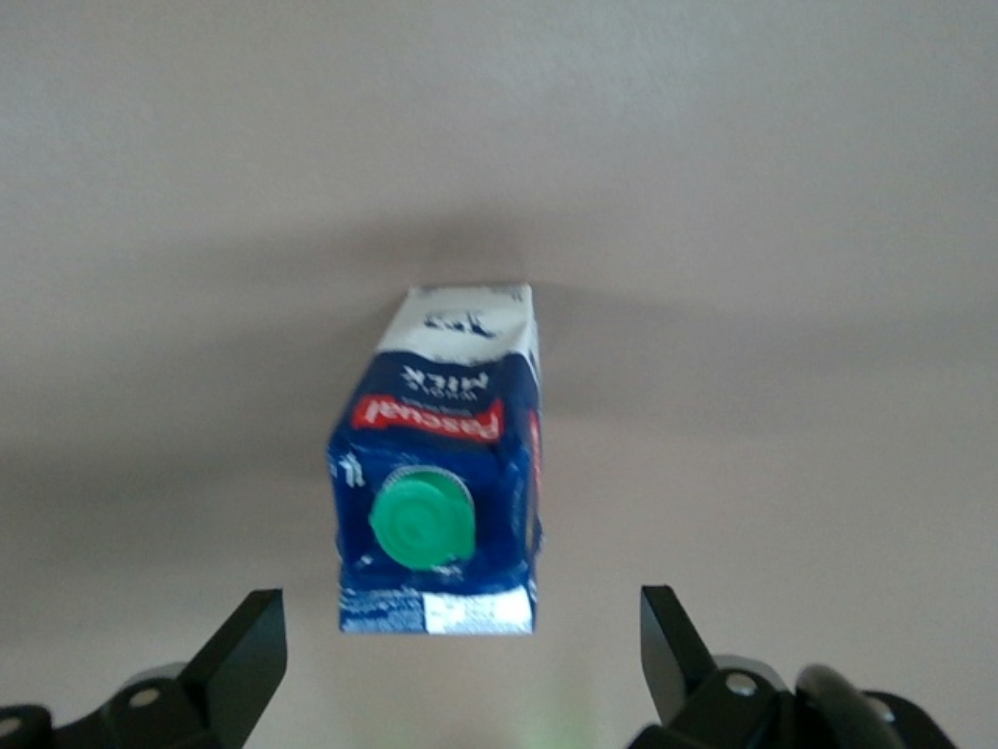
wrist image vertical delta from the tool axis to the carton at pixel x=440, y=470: 1 inch up
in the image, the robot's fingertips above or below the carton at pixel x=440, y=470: below
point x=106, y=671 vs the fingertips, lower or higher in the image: lower
